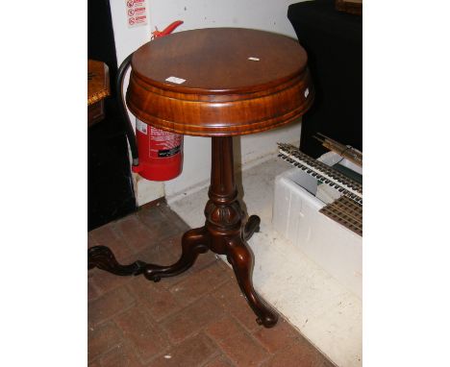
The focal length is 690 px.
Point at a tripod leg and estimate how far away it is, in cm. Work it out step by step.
Location: (187, 256)
Endpoints: (151, 280), (208, 234)
Size in the image = √((208 − 151)² + (280 − 234)²) = 73 px
Real size ≈ 23.7 cm
Depth = focal length × real size / size in the image = 690 × 23.7 / 73 = 224.0 cm
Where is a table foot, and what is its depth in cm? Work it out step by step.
Location: (246, 282)
Endpoints: (232, 241), (268, 327)
Size in the image = √((268 − 232)² + (327 − 241)²) = 93 px
Real size ≈ 28.8 cm
Depth = focal length × real size / size in the image = 690 × 28.8 / 93 = 213.7 cm
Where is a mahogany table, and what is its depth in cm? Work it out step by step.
Location: (215, 111)
Endpoints: (184, 270), (230, 28)
Size in the image = √((230 − 184)² + (270 − 28)²) = 246 px
Real size ≈ 63.6 cm
Depth = focal length × real size / size in the image = 690 × 63.6 / 246 = 178.4 cm
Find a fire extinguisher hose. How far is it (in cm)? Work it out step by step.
Location: (124, 110)
Endpoints: (123, 61), (135, 165)
Size in the image = √((135 − 123)² + (165 − 61)²) = 105 px
Real size ≈ 33.1 cm
Depth = focal length × real size / size in the image = 690 × 33.1 / 105 = 217.5 cm
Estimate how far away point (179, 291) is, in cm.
228.8
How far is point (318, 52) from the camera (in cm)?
248.8
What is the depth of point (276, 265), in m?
2.398
